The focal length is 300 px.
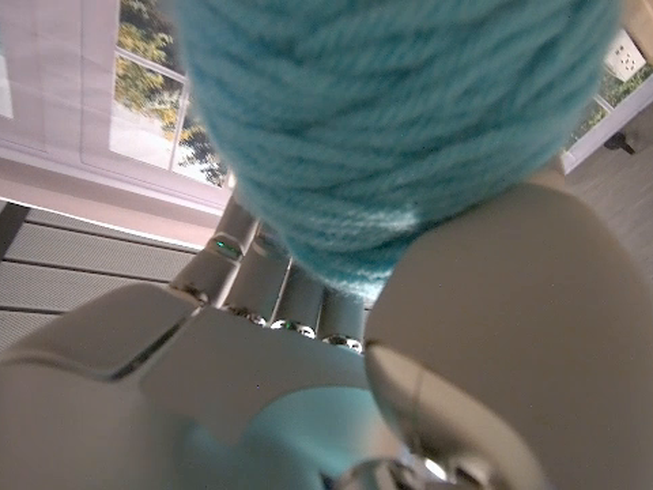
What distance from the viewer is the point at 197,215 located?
32.16 inches

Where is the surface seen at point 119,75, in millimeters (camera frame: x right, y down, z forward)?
(-381, -287, 572)

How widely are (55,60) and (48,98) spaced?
2.96 inches

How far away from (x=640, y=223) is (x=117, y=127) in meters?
2.285

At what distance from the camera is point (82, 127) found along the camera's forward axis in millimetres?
623

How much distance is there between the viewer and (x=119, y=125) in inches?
24.87

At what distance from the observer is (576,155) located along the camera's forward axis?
36.11 inches

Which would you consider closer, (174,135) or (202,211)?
(174,135)

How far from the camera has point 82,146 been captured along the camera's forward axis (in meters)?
0.648

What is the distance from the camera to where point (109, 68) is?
563 mm

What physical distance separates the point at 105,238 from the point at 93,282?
0.245m

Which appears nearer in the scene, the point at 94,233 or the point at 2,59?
the point at 2,59

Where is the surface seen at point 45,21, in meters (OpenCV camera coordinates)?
(-0.451, -0.331, 0.504)

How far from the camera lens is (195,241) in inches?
34.24

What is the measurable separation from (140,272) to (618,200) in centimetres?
250.7

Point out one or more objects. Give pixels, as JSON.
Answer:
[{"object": "ball", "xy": [395, 123]}]

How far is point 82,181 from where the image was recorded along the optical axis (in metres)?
0.700

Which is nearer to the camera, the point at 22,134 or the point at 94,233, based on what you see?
the point at 22,134
